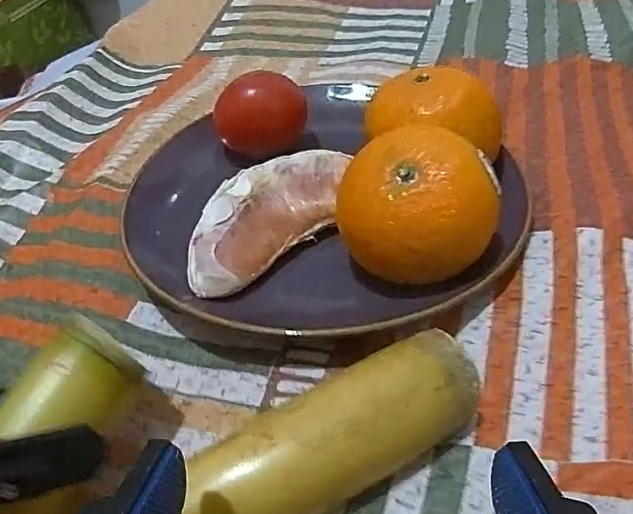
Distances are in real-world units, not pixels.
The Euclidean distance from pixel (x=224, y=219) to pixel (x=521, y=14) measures 13.0 in.
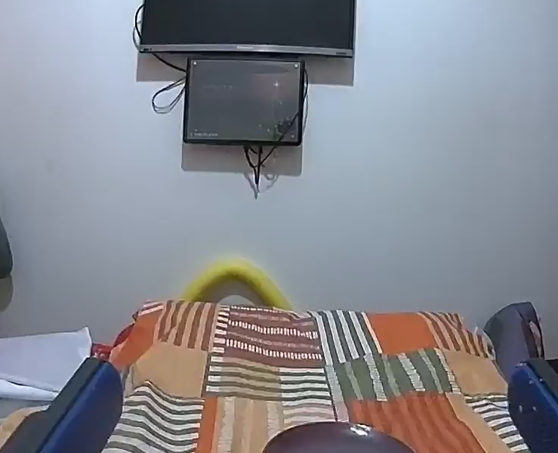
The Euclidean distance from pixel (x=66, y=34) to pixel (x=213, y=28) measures 22.6 in.
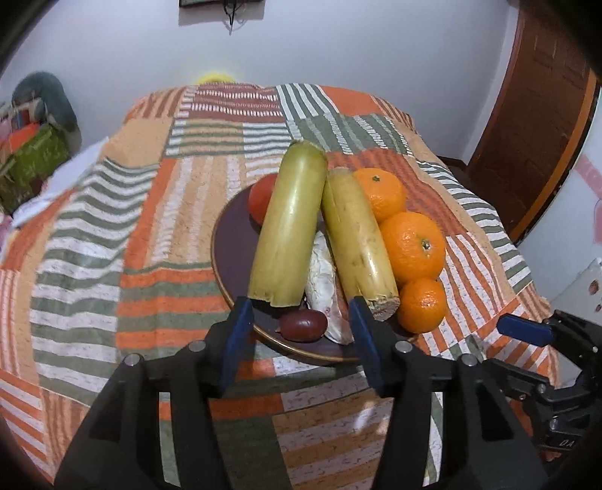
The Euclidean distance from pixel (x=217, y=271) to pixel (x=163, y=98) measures 16.2 in.
